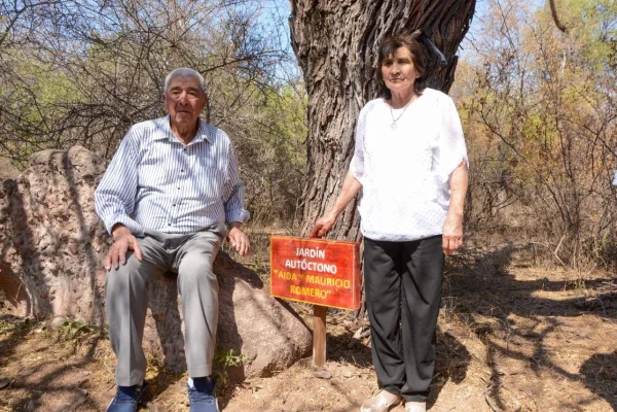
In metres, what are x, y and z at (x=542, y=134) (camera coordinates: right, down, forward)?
(2.62, -0.80, 6.08)

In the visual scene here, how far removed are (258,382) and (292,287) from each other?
556 millimetres

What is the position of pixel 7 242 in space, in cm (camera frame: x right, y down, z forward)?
(-219, 27, 395)

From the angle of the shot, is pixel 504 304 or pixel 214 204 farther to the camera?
pixel 504 304

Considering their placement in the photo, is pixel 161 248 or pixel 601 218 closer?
pixel 161 248

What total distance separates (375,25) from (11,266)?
10.1ft

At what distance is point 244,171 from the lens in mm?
6828

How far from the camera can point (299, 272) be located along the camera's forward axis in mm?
3105

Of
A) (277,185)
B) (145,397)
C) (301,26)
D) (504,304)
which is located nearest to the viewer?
(145,397)

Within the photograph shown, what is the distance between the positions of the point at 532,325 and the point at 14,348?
3.59m

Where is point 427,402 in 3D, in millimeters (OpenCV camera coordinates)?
(637, 1051, 2916)

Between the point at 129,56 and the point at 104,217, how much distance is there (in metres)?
3.24

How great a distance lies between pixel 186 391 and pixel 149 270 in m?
0.69

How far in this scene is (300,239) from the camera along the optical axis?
3059 mm

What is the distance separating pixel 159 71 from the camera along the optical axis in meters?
5.53

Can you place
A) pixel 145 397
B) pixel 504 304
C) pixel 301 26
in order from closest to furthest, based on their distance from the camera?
pixel 145 397
pixel 301 26
pixel 504 304

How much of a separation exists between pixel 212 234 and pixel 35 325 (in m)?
1.76

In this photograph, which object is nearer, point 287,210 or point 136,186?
point 136,186

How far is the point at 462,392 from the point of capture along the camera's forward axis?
3.02 meters

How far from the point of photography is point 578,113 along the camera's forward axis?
5.91 m

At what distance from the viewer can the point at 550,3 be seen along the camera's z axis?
11.8 ft

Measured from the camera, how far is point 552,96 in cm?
570

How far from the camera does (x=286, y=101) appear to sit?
24.9 feet
